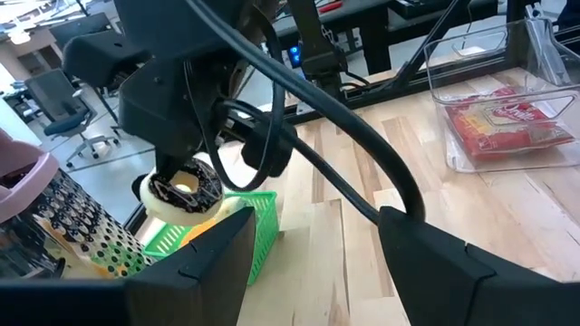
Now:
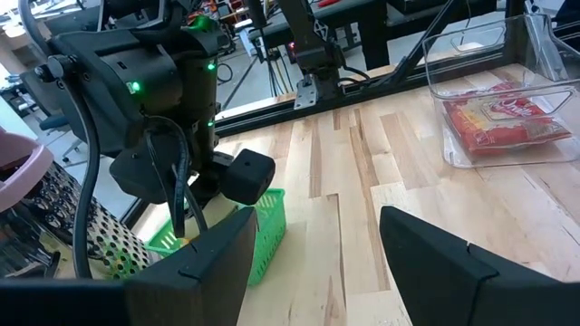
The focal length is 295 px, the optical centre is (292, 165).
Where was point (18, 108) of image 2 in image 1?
[23, 114]
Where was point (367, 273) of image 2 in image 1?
[370, 279]
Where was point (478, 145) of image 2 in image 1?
[480, 150]
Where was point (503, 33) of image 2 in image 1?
[504, 38]
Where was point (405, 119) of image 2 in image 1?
[407, 123]
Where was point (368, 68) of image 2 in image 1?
[370, 73]
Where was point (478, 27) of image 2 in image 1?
[480, 32]
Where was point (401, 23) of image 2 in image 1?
[403, 28]
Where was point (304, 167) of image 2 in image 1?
[307, 173]
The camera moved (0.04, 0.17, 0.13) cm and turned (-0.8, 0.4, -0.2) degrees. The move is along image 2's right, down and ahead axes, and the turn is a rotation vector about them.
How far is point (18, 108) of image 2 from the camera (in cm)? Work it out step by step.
In image 1: (23, 114)
Lens distortion: small
Corrected for the turn = (23, 114) rotated by (0.8, -0.4, 0.2) degrees = (19, 108)
Disparity in x = 19 − 18 = 1 px, too small to triangulate
Depth by eye ≈ 452.5 cm
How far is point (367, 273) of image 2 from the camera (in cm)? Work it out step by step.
In image 1: (370, 279)
Lens distortion: small
Corrected for the turn = (370, 279) rotated by (0.8, -0.4, 0.2) degrees = (367, 274)
Disparity in y = 274 − 273 = 1 px, too small to triangulate
Depth by eye ≈ 29.8 cm
